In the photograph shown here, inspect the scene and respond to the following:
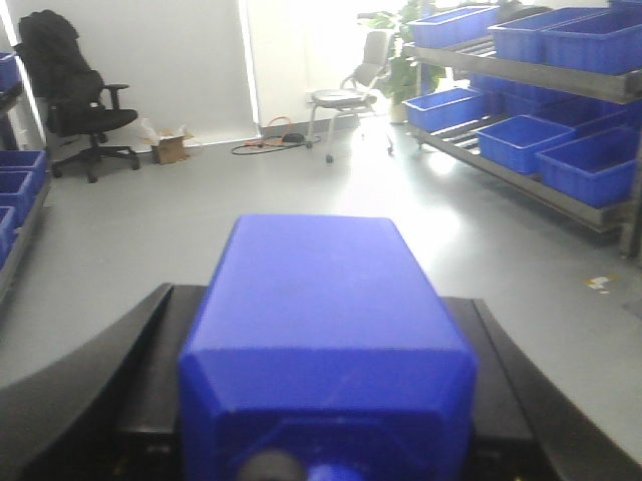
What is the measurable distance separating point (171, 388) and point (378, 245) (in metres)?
0.048

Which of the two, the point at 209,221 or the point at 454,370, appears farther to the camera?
the point at 209,221

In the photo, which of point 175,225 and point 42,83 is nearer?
point 175,225

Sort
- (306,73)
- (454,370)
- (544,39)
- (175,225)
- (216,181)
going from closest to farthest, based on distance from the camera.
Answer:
(454,370) → (544,39) → (175,225) → (216,181) → (306,73)

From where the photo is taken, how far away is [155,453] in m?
0.073

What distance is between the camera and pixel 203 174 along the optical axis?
345.8 centimetres

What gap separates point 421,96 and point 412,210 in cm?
109.5

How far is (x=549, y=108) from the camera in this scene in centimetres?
274.4

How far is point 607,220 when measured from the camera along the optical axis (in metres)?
2.027

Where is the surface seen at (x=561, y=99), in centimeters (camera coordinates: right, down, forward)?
(138.5, -65.0, 274.2)

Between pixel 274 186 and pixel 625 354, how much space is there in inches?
82.35

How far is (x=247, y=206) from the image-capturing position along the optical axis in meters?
2.894

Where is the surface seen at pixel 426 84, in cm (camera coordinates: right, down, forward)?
(83.0, -93.8, 349.3)

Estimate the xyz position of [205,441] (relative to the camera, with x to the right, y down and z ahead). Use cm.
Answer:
(-1.4, 2.9, 6.5)

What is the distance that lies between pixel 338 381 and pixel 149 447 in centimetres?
3.0

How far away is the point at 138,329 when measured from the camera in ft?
0.294

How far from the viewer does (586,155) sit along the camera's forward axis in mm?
2298

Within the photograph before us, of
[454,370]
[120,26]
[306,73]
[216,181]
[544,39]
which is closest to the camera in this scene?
[454,370]

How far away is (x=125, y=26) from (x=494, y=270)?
3.141 metres

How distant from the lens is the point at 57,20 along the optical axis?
347.4 centimetres

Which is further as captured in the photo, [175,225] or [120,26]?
[120,26]

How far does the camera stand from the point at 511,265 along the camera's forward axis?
82.78 inches

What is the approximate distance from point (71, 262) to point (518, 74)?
2298 mm
